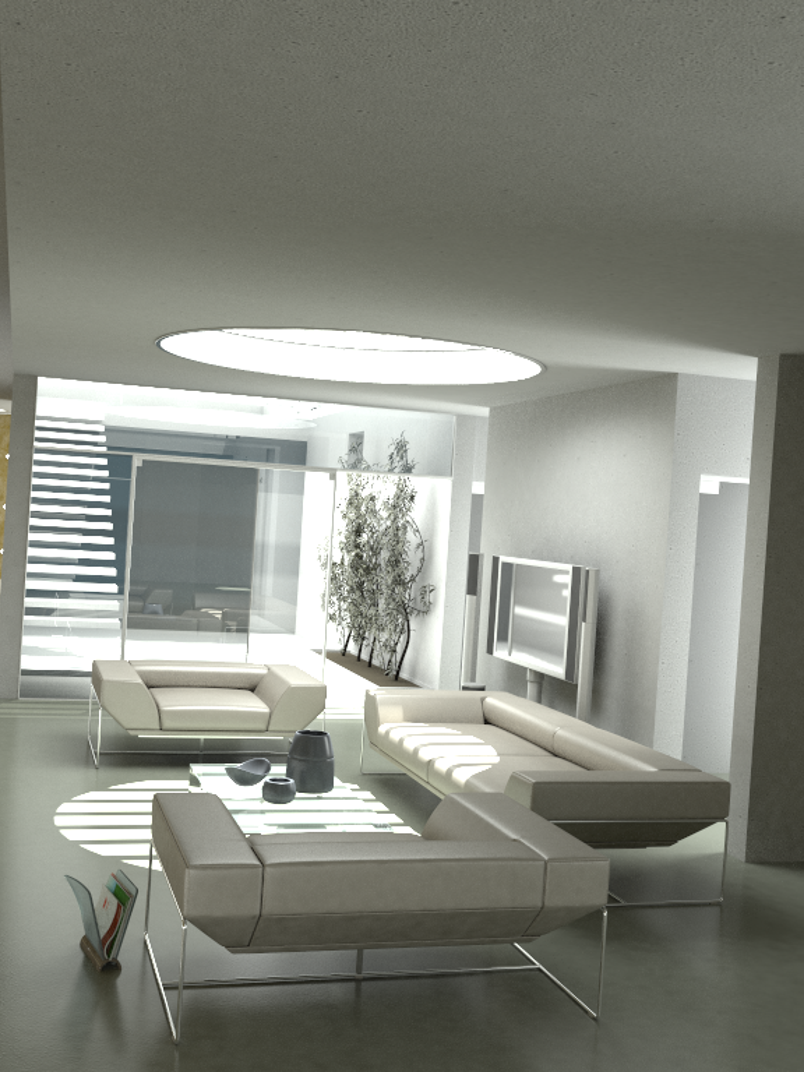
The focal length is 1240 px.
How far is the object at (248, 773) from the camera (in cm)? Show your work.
Endpoints: (227, 775), (271, 764)
Actual size ≈ 24.4 cm
Size in the image = sqrt((271 - 227)^2 + (775 - 764)^2) = 45 px
Depth = focal length * actual size / size in the image = 1240 * 24.4 / 45 = 672.4 cm
